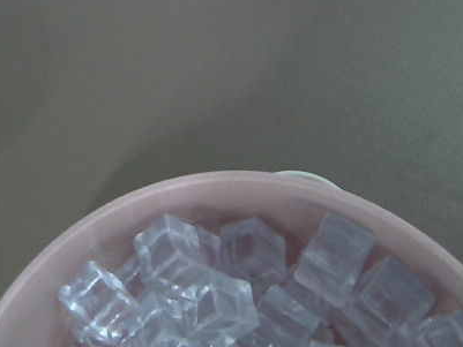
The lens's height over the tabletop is 29.4 cm.
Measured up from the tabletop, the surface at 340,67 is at 0.0 cm.
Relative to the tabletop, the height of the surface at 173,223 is 7.3 cm.
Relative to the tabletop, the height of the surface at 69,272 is 7.9 cm.
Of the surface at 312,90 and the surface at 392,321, the surface at 392,321 is higher.
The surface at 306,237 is 7.5 cm above the tabletop.
